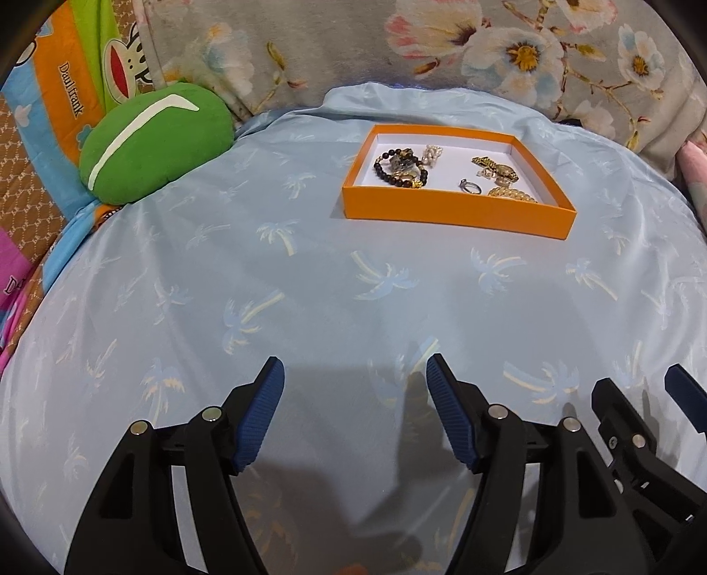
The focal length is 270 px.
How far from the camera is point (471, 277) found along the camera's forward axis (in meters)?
0.17

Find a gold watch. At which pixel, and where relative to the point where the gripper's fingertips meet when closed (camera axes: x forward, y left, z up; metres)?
(495,168), offset (0.140, -0.169, 0.176)

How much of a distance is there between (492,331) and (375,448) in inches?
3.58

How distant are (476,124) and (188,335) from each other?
1.497 feet

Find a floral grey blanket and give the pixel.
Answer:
(442, 49)

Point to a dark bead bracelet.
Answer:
[400, 170]

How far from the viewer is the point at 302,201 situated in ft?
0.85

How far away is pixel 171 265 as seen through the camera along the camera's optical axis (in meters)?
0.21

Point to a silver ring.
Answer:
(469,187)

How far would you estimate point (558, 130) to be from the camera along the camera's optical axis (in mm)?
314

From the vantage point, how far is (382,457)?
104 millimetres

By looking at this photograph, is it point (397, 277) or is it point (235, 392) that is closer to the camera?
point (235, 392)

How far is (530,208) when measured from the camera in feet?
0.59

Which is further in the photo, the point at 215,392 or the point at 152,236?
the point at 152,236

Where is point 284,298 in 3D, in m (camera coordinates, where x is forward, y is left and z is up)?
(0.174, 0.045, -0.007)

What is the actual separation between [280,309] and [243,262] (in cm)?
6.5

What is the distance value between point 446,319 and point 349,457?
93mm

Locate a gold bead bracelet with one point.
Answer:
(512, 193)

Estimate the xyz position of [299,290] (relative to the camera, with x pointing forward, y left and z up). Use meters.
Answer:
(0.177, 0.035, -0.002)

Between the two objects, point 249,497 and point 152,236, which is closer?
point 249,497

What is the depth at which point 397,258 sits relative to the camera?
19.0 centimetres

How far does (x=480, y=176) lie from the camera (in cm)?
27.1

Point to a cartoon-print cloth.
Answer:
(57, 102)
